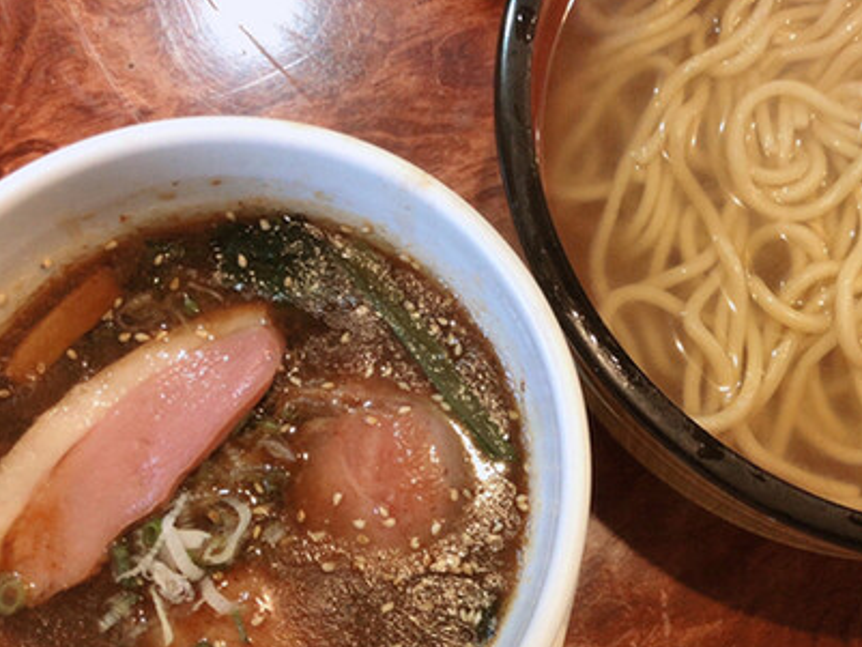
Query: Out of the point at (645, 564) and the point at (102, 433), which is closer in?
a. the point at (645, 564)
b. the point at (102, 433)
Result: b
Query: Find the depth of the green vegetable at (345, 282).
a. 13.2 inches
b. 26.3 inches
Result: a
Query: depth of the chashu pork slice at (119, 448)
a. 6.3 inches
b. 12.5 inches
c. 8.9 inches
d. 4.5 inches
Result: b
Query: What's the distance between the chashu pork slice at (119, 448) and the point at (336, 602)?
a. 2.0 inches
b. 4.3 inches
Result: a
Query: From the camera, how far is the point at (198, 430)?
a. 2.6 inches
b. 1.2 inches
c. 12.6 inches
d. 5.7 inches
Result: c
Query: Checking: how far is the point at (336, 602) from my camera right now?
a. 3.6 inches
b. 6.7 inches
c. 12.6 inches
Result: c
